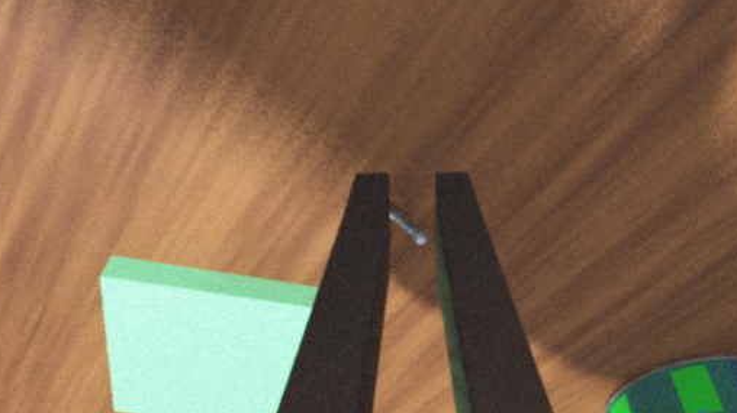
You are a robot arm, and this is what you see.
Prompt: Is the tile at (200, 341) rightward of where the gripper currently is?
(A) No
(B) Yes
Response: (A)

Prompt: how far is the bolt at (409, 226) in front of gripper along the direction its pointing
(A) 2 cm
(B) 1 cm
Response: (A)

